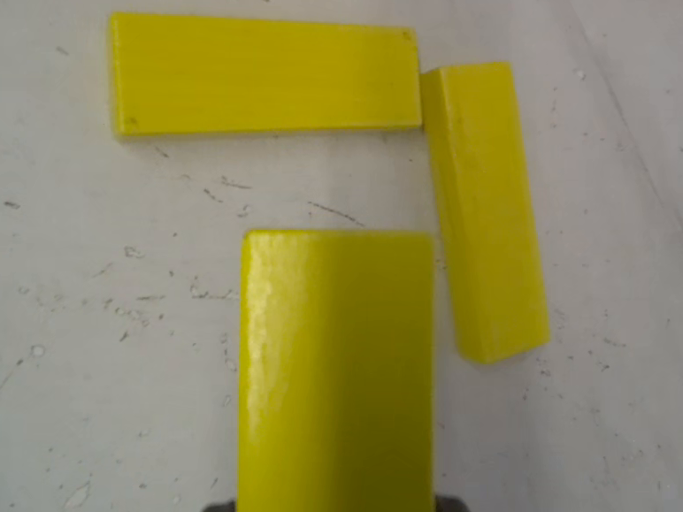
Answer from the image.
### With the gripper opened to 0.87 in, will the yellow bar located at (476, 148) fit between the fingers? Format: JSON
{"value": false}

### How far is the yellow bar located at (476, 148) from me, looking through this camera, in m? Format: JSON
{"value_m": 0.195}

